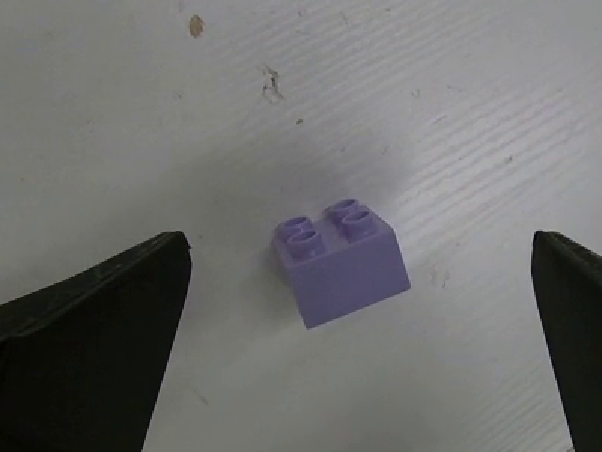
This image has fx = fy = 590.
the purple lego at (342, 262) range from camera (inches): 6.3
